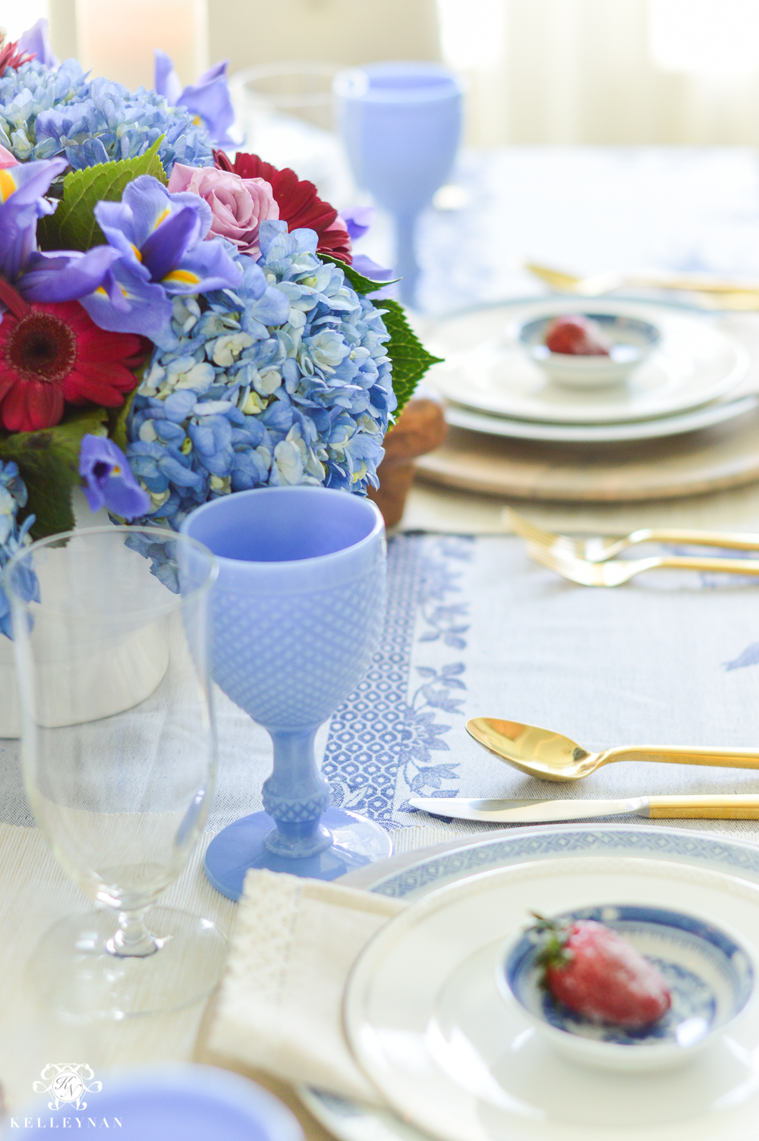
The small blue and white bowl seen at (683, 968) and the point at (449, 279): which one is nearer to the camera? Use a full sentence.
Looking at the small blue and white bowl seen at (683, 968) and the point at (449, 279), the camera sits closer to the small blue and white bowl seen at (683, 968).
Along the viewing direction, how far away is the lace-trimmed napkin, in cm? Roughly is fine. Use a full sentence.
Relative to the camera, the lace-trimmed napkin sits at a depth of 70 centimeters.
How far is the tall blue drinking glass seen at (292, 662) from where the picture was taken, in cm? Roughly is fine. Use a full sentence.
The tall blue drinking glass seen at (292, 662) sits 75 centimeters from the camera.
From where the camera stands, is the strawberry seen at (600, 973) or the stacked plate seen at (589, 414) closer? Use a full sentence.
Between the strawberry seen at (600, 973) and the stacked plate seen at (589, 414), the one that comes first in depth is the strawberry.
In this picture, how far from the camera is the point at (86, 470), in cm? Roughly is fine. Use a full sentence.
From the lens, the point at (86, 470) is about 77 centimeters away.
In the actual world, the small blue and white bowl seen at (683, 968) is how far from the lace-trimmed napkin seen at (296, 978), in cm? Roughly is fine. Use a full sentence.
As the crow flies, the small blue and white bowl seen at (683, 968) to the lace-trimmed napkin seen at (296, 978) is 14 centimeters.
